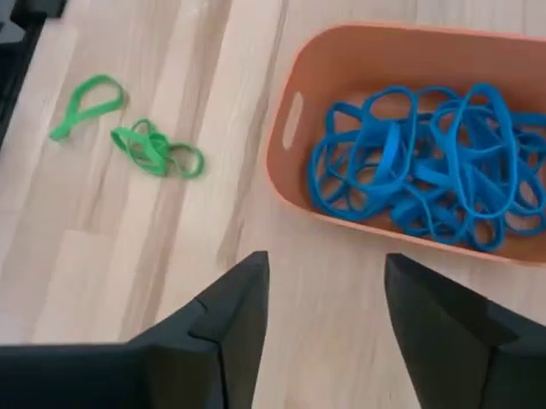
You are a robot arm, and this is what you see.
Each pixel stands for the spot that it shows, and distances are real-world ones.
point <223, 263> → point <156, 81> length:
15.5 centimeters
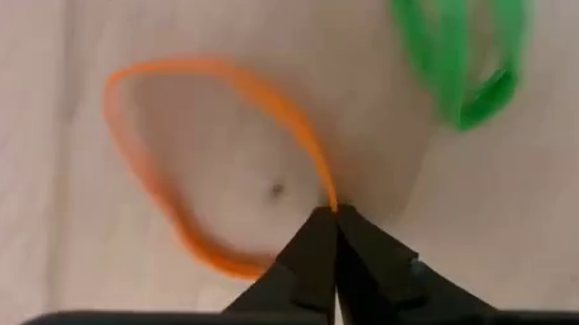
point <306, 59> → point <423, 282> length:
5.5 centimeters
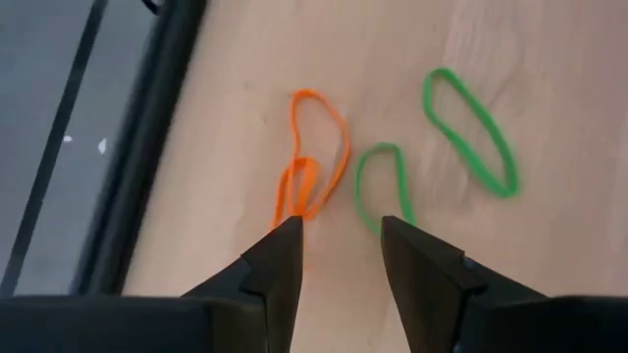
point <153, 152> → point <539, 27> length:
23.4 centimeters
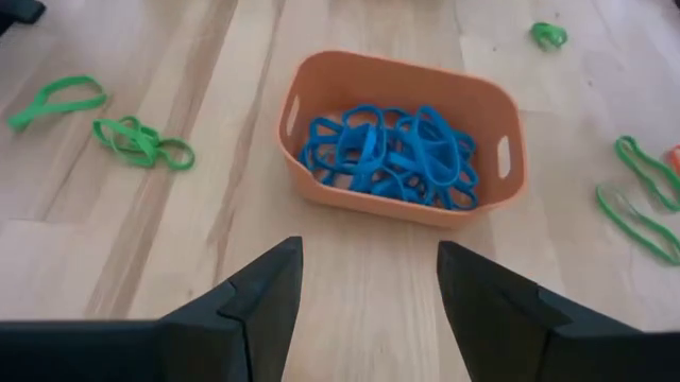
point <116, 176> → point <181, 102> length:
7.9 centimeters
